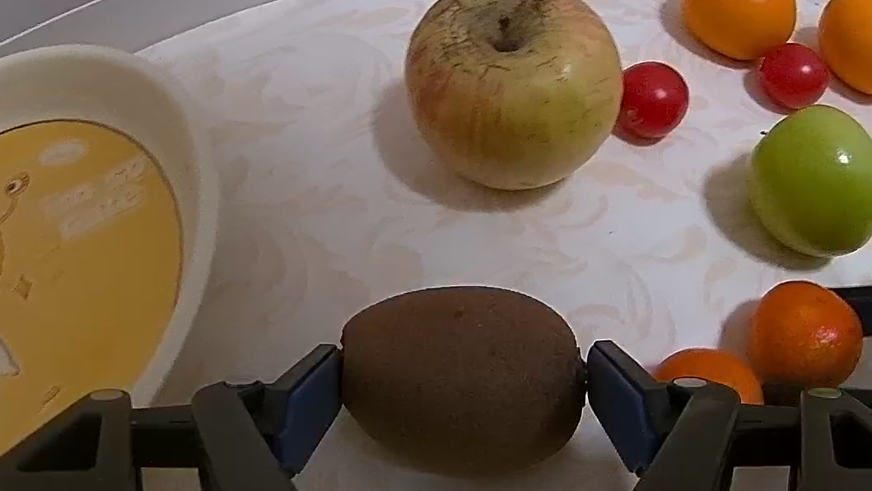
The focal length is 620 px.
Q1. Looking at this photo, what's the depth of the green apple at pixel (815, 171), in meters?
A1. 0.180

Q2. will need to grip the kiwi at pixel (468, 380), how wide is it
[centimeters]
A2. 5.8

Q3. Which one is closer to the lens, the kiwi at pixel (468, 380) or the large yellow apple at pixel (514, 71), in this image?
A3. kiwi

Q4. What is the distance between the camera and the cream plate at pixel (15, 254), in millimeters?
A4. 184

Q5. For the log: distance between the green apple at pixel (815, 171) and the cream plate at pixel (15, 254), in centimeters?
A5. 28.5

